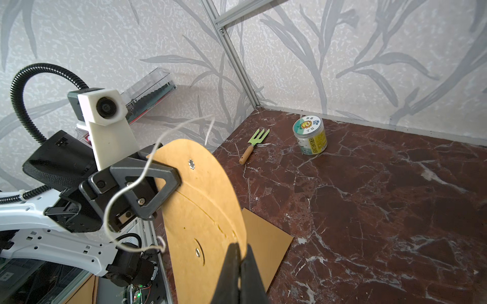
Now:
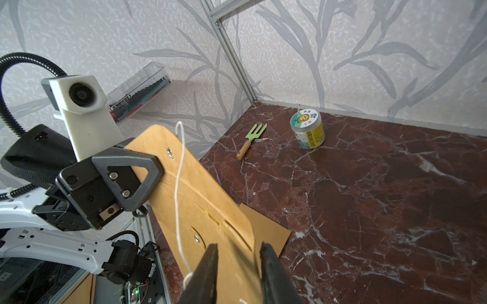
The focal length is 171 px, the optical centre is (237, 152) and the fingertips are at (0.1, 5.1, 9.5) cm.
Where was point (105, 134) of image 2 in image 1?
[123, 143]
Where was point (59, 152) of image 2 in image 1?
[77, 157]
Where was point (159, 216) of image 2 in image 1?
[166, 223]
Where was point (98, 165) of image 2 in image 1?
[116, 175]
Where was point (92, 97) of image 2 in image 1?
[115, 110]
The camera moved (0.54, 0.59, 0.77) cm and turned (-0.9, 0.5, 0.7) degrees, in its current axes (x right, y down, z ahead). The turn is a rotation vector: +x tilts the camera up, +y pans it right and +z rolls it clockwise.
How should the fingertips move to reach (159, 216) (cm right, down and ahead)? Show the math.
Match in image 1: (166, 223)
Lens distortion: small
Corrected for the turn = (166, 223) rotated by (0.9, -0.5, -0.7) degrees = (166, 221)
Disparity in x = 166 - 159 = 7 px, too small to triangulate
Depth by eye ≈ 19.3 cm
Right of the camera ≈ -8.8 cm
Down from the camera ≈ 6.7 cm
Offset = (right, down, depth) - fingertips = (-8.8, 6.7, 19.3) - (0.1, 5.1, 9.5) = (-8.9, 1.6, 9.8) cm
Would closing now pinch that exact spot? no
